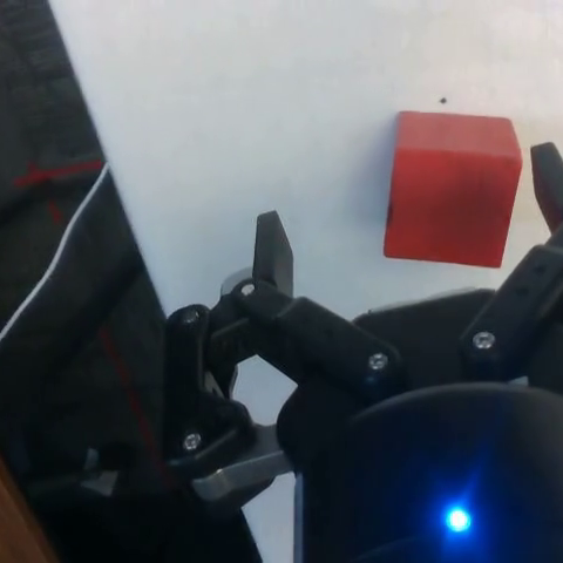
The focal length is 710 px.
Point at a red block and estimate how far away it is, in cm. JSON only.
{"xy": [453, 189], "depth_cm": 28.2}
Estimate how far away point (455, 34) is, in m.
0.301
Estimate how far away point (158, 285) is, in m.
0.391
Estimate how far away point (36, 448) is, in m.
1.627
